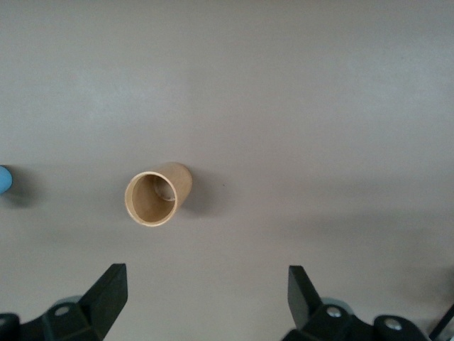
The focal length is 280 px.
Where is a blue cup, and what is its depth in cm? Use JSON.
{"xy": [6, 180], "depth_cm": 50.8}
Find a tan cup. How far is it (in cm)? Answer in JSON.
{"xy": [157, 195], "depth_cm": 50.5}
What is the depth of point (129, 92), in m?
0.490
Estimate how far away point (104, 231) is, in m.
0.541
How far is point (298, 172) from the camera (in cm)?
50.7
